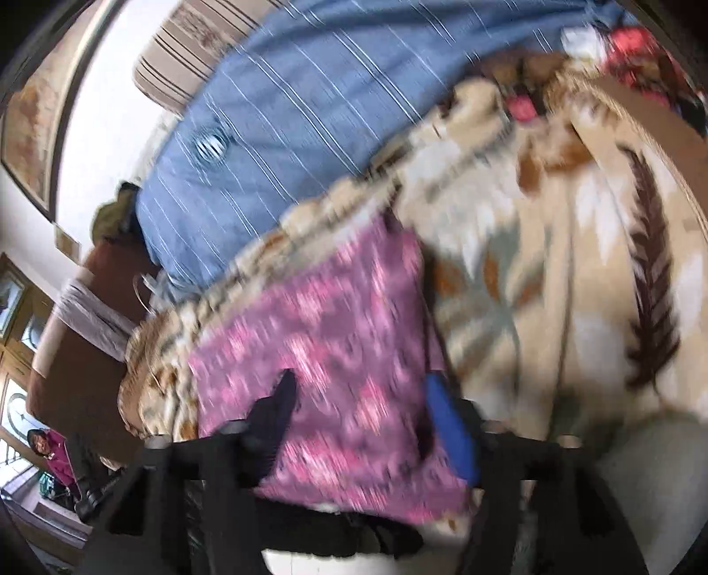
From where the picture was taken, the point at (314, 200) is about 514 millimetres away.
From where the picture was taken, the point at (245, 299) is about 495 millimetres away.
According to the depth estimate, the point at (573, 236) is 149 millimetres from the camera.
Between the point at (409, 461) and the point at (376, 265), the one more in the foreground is the point at (409, 461).
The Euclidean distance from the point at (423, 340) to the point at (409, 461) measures 90 millimetres.
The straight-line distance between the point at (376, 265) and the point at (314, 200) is 349 millimetres.
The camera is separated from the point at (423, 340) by 200 millimetres.
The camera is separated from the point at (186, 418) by 442 millimetres.
